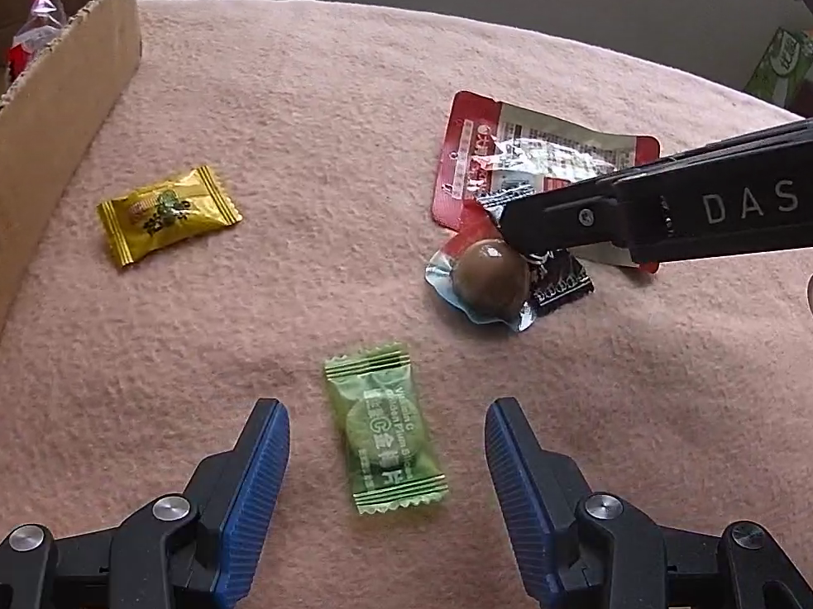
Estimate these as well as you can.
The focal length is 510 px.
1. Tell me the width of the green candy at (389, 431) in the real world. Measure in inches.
The true width of the green candy at (389, 431) is 0.9 in.
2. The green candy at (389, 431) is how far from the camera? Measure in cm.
In this image, the depth of the green candy at (389, 431) is roughly 13.1 cm.
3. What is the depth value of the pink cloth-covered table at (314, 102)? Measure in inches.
Along the camera's viewing axis, the pink cloth-covered table at (314, 102) is 8.7 in out.
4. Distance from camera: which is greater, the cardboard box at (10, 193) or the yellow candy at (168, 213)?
In terms of distance to the camera, between the cardboard box at (10, 193) and the yellow candy at (168, 213) the larger belongs to the yellow candy.
